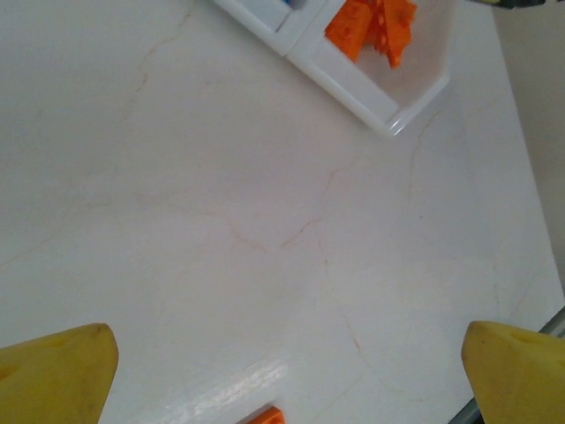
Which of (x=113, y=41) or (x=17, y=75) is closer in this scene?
(x=17, y=75)

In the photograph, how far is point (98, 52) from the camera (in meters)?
0.211

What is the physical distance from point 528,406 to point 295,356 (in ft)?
0.666

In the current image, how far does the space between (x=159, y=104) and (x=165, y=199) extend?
0.207 feet

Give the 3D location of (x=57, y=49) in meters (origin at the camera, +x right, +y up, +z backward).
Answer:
(-0.131, 0.094, -0.199)

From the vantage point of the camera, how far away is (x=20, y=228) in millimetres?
179

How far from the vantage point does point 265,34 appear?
247 mm

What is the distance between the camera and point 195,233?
229mm

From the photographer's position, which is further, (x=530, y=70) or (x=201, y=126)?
(x=530, y=70)

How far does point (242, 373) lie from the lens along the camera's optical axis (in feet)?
0.764

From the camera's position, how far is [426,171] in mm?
380

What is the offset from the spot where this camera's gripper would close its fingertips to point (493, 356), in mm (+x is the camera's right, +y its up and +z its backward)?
(48, 1, 13)

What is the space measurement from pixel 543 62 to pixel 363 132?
0.433m

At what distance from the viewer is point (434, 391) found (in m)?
0.337

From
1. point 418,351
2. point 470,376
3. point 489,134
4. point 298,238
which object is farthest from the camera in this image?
point 489,134

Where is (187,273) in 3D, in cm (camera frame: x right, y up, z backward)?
(-6.1, -4.0, -22.3)

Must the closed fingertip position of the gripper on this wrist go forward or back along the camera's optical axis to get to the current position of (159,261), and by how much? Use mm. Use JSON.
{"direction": "forward", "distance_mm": 121}

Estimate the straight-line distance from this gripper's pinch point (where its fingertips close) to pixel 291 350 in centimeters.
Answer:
17.6

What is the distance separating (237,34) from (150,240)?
17.3 cm

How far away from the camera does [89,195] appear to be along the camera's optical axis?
198 millimetres

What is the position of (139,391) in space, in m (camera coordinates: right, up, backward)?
(-0.082, -0.104, -0.198)

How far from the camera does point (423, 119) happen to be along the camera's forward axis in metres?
0.391

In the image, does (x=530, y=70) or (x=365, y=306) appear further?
(x=530, y=70)

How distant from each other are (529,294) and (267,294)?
0.416m

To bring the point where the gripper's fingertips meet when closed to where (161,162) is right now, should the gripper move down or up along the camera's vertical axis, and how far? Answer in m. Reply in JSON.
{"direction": "up", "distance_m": 0.067}

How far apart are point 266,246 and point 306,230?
1.57 inches

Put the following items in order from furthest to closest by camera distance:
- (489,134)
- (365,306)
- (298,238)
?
(489,134)
(365,306)
(298,238)
